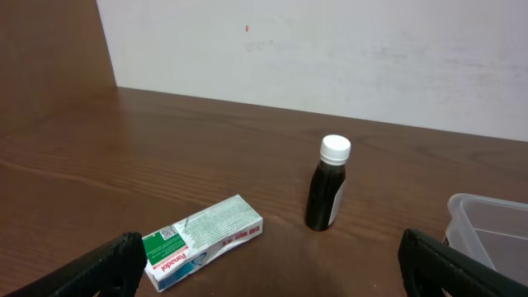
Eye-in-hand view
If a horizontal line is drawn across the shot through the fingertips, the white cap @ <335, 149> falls above it.
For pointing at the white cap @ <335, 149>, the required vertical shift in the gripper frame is down.
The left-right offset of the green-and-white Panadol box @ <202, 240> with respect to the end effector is 62 millimeters left.
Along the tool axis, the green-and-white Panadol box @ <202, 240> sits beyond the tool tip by 125 millimeters.
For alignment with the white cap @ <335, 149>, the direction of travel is right.
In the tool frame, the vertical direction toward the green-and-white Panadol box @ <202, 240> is down.
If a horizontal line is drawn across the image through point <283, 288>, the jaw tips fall above it.
